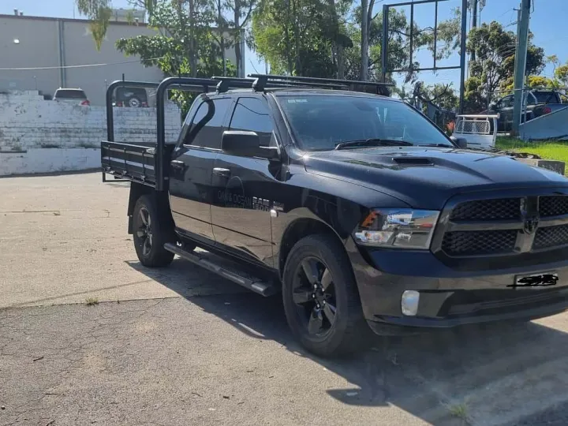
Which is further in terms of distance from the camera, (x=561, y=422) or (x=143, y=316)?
(x=143, y=316)

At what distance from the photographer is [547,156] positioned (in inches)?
605

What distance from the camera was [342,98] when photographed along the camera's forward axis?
230 inches

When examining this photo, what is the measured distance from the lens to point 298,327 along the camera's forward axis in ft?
15.8

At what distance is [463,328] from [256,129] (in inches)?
91.6

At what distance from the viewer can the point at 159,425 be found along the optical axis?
366 cm

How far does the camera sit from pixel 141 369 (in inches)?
177

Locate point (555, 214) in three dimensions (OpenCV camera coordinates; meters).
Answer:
(1.77, 0.01, 4.39)

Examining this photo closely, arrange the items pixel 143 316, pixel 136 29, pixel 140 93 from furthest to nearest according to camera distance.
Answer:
pixel 136 29 > pixel 140 93 > pixel 143 316

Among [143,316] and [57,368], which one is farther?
[143,316]

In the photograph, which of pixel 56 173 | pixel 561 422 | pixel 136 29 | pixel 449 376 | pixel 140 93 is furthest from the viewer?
pixel 136 29

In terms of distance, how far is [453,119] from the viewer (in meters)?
26.3

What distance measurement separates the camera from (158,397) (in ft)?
13.2

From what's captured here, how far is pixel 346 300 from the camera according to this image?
166 inches

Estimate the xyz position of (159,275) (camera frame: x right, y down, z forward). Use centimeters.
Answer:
(-134, 67, 733)

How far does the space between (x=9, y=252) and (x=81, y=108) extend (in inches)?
766

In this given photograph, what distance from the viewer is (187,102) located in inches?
1232

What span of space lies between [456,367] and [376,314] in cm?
84

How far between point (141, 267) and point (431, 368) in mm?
4234

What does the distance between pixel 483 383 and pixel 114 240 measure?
6584 millimetres

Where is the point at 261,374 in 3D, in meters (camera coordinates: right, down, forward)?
(-0.14, 1.05, 4.40)

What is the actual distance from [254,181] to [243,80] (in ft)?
5.46

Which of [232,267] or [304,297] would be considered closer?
[304,297]
